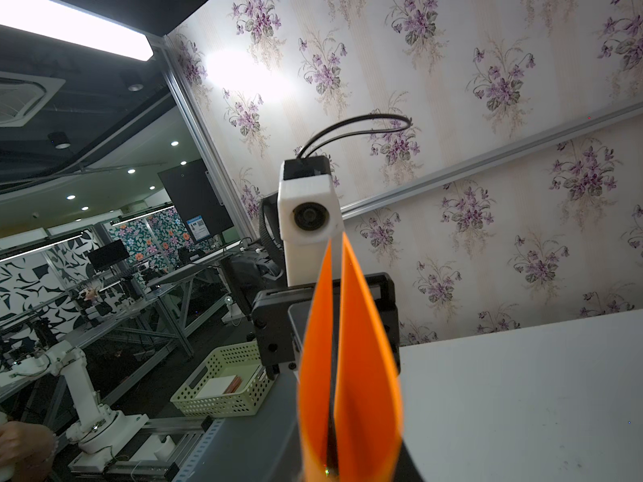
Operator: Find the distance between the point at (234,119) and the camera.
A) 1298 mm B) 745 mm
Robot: B
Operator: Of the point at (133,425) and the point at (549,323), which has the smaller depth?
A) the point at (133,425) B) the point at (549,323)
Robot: B
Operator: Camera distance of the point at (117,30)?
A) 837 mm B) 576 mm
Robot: B
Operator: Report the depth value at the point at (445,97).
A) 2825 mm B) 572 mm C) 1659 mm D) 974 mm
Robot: B
